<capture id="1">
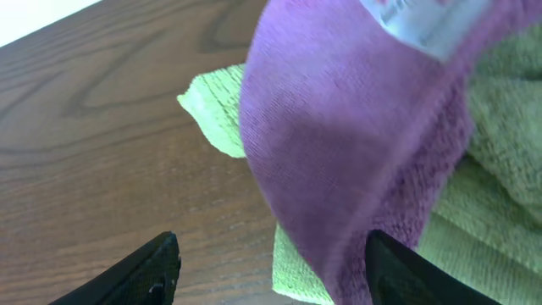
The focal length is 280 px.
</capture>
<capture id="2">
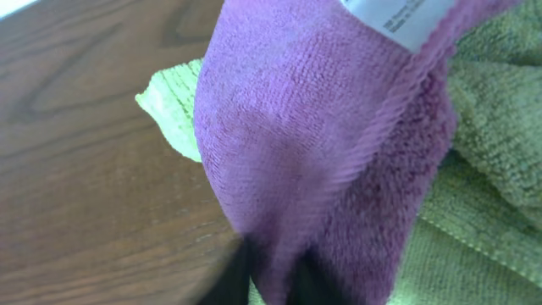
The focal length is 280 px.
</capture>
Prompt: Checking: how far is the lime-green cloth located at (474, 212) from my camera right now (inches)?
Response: 3.9 inches

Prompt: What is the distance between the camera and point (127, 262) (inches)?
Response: 6.3 inches

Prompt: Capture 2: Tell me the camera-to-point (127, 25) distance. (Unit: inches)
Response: 8.1 inches

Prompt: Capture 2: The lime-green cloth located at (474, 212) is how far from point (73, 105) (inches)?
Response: 9.7 inches

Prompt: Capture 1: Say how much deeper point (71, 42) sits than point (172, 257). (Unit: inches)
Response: 6.8 inches

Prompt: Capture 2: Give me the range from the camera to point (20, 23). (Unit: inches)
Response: 9.5 inches

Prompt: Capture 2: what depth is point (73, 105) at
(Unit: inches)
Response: 7.9 inches

